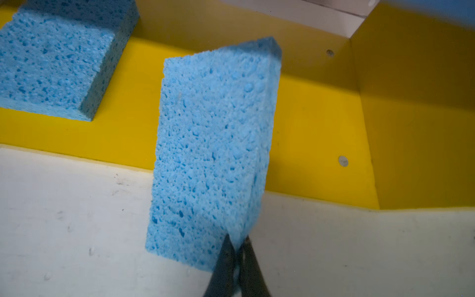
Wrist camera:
What's the real length of the shelved blue sponge at (218,99), longest dimension? Answer in inches. A rough figure will do. Digits only.
Answer:
5
What depth does the camera see the shelved blue sponge at (218,99) at? Answer in inches. A rough figure will do. Digits only.
Answer:
4
